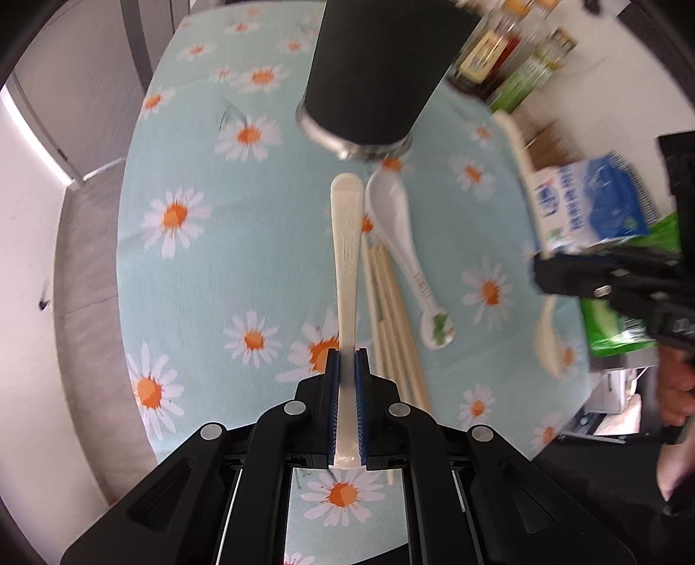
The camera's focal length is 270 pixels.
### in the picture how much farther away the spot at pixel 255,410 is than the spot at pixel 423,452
99 mm.

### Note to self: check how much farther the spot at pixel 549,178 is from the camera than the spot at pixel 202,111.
40 mm.

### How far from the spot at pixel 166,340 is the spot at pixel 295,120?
224 mm.

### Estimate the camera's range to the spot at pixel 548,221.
249 mm.

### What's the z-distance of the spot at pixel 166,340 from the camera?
154 mm.

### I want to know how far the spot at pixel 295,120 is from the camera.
219 mm.

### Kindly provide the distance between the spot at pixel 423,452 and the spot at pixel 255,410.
134 mm.

